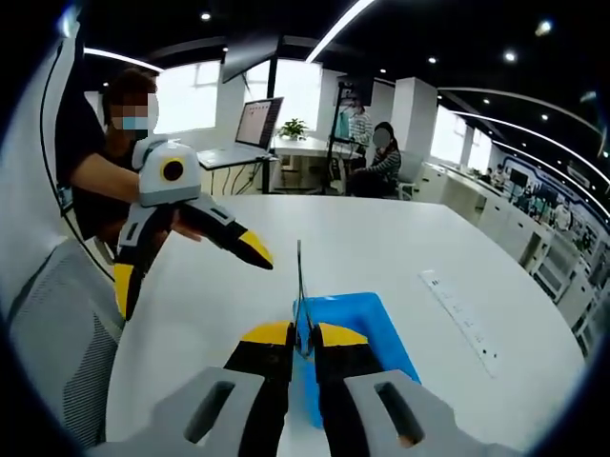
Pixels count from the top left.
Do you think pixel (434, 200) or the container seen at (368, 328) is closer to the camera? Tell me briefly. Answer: The container seen at (368, 328) is closer to the camera.
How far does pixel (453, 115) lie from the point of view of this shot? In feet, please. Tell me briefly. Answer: 11.7 ft from the camera.
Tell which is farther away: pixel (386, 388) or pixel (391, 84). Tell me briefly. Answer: Pixel (391, 84) is the more distant one.
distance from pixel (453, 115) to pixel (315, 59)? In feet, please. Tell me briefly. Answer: Roughly 12.4 ft in a straight line.
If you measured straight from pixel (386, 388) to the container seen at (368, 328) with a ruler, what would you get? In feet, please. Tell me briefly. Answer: Roughly 0.8 ft in a straight line.
